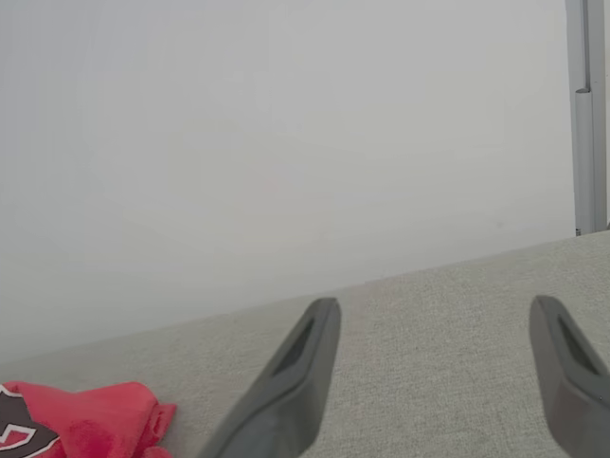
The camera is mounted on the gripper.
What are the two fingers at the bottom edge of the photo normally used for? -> Gripping and picking things up.
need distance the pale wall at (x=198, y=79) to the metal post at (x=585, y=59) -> Estimated: 46.2 cm.
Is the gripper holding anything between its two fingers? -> No, there is nothing held between the gripper's fingers.
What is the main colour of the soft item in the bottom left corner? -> The soft item is mainly red.
